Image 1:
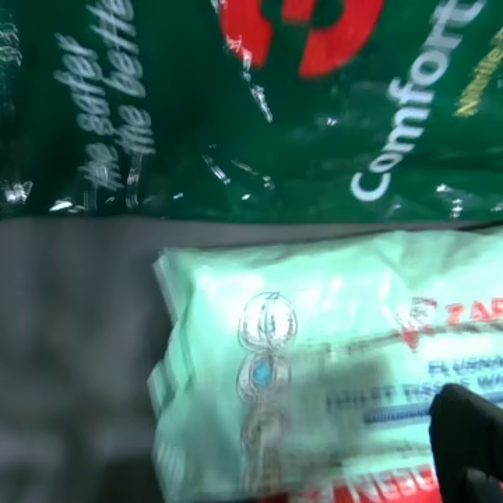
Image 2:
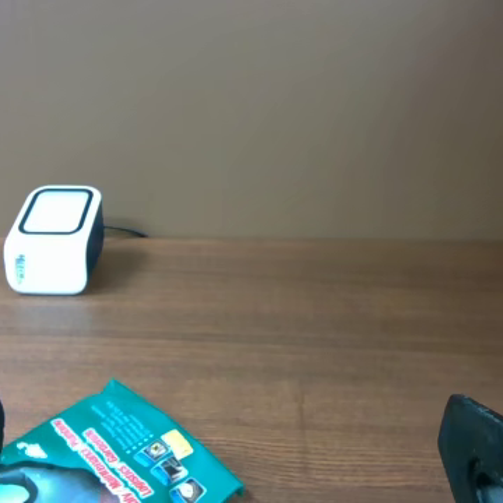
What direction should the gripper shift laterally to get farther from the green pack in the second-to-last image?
Left
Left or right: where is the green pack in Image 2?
Left
